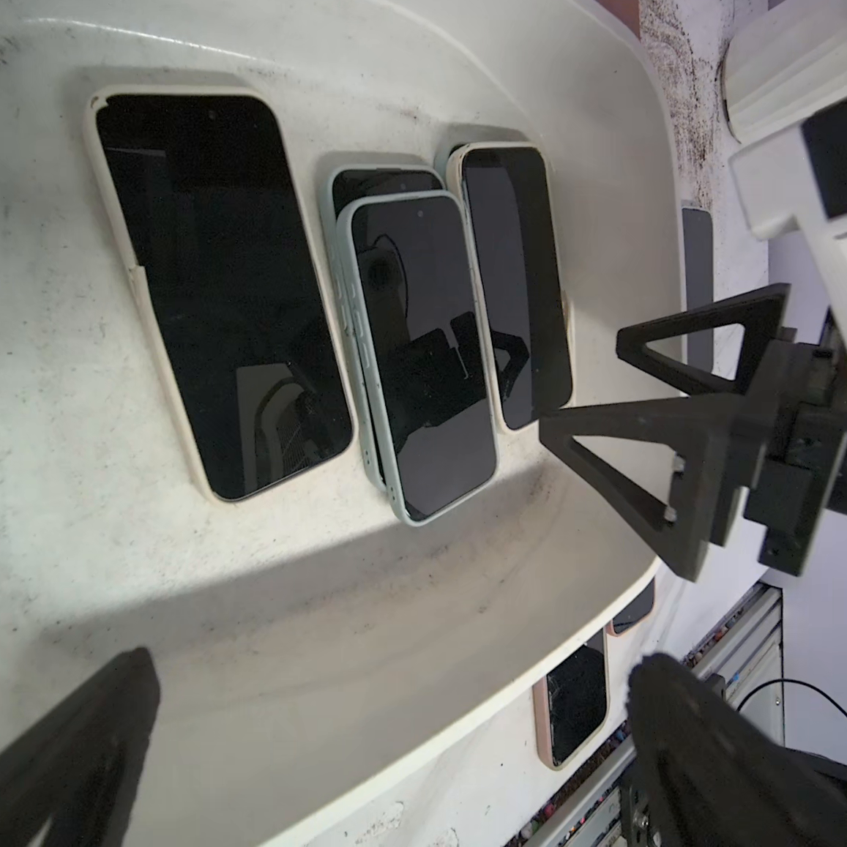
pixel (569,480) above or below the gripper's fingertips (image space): above
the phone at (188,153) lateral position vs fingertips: 8.1 cm to the left
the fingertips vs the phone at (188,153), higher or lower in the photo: lower
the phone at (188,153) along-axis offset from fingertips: 14.6 cm
